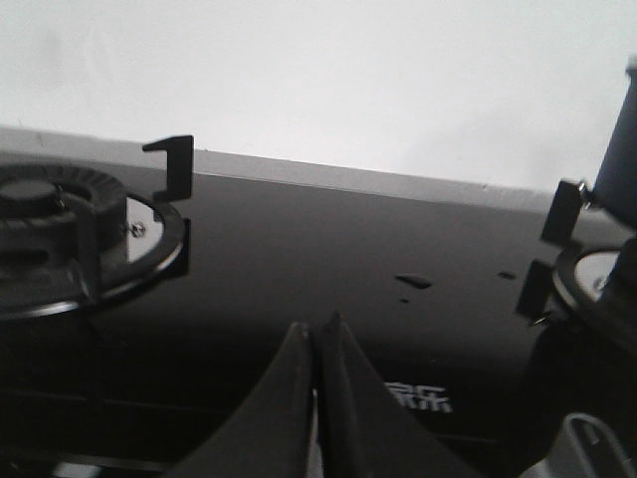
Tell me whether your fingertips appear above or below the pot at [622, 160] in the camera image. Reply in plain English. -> The fingertips appear below the pot at [622, 160] in the camera image.
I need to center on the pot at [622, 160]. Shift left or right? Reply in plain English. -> The pot at [622, 160] lies to the gripper's right.
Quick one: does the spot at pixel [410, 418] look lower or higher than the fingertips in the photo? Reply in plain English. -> In the photo, the spot at pixel [410, 418] appears lower than the fingertips.
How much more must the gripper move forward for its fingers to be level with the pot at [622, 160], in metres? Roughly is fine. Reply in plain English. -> Depth-wise, along the approach, the pot at [622, 160] lies in front of the fingers by 0.18 metres.
